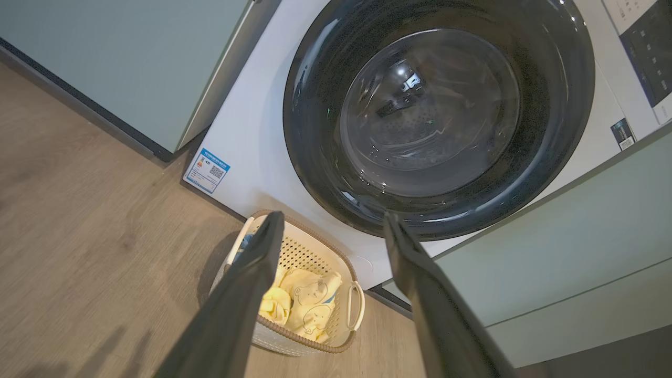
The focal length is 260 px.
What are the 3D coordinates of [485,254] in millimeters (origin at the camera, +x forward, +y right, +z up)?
(619, 362, -169)

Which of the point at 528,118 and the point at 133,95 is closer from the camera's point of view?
the point at 528,118

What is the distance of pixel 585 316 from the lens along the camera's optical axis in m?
0.76

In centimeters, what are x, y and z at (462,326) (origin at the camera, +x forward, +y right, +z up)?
(6.3, 3.1, -3.5)

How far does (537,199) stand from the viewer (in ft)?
1.66

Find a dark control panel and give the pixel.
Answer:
[655, 57]

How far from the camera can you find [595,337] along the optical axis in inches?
32.63

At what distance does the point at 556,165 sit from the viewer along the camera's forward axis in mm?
416

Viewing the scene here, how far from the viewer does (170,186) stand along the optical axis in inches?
24.13

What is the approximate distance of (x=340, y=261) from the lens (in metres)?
0.62

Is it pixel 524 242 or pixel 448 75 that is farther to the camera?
pixel 524 242

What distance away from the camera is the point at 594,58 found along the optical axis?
1.053 ft

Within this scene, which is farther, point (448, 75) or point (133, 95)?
point (133, 95)

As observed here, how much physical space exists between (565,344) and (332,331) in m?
0.93

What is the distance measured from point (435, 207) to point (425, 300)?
0.48 metres

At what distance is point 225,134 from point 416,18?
1.280 ft

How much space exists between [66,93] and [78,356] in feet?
1.88

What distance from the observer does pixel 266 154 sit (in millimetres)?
526
